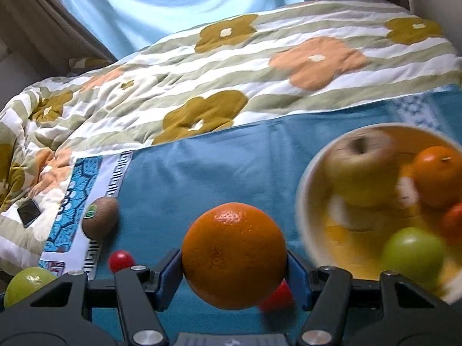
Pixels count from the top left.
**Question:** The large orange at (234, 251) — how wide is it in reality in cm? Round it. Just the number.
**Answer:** 5

